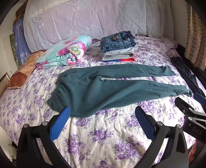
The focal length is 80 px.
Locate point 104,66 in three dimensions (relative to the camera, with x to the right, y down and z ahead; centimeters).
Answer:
(1.1, -9.9, 42.5)

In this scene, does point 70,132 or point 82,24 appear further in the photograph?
point 82,24

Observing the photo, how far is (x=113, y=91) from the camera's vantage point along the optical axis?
0.31 meters

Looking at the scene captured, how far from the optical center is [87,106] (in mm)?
263

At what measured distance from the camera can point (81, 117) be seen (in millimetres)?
231

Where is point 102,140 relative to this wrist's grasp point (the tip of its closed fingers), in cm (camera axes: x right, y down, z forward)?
(0.1, 11.5, 4.7)

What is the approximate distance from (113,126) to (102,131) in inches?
1.33

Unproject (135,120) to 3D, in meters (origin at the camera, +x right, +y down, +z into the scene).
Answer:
(0.103, 0.108, 0.209)

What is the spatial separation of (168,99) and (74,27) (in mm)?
953

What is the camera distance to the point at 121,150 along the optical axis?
14.7cm

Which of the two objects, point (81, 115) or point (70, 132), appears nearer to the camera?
point (70, 132)

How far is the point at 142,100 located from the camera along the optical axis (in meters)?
0.26

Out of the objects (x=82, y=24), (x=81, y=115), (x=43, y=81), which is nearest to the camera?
(x=81, y=115)

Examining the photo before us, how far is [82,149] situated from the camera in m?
0.16

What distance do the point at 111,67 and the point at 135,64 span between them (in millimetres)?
150

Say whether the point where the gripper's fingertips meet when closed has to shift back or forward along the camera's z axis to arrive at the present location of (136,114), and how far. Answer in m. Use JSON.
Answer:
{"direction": "back", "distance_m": 0.029}

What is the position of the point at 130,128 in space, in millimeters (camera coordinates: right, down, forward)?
(80, 125, 193)

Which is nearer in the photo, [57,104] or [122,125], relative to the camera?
[122,125]

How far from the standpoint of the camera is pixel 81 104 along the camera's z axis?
27.0 centimetres

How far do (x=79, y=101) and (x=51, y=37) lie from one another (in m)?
0.89

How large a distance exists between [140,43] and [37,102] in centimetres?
87.2

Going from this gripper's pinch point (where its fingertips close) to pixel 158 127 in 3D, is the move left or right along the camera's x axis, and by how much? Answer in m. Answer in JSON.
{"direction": "right", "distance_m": 0.056}

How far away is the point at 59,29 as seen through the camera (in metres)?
0.61

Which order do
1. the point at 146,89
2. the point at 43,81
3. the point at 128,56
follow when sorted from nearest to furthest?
the point at 146,89, the point at 43,81, the point at 128,56

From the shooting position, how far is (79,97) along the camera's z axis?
0.29 m

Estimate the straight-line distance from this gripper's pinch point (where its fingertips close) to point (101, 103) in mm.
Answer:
130

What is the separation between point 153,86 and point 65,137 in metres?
0.38
